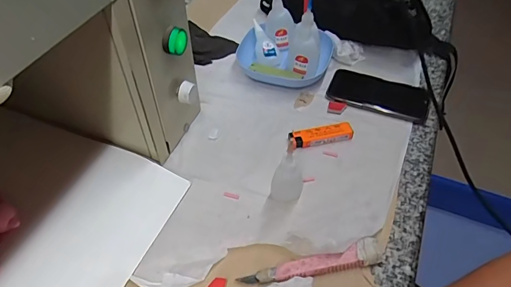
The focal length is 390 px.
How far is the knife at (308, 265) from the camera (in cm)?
39.0
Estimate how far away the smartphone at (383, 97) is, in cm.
56.2
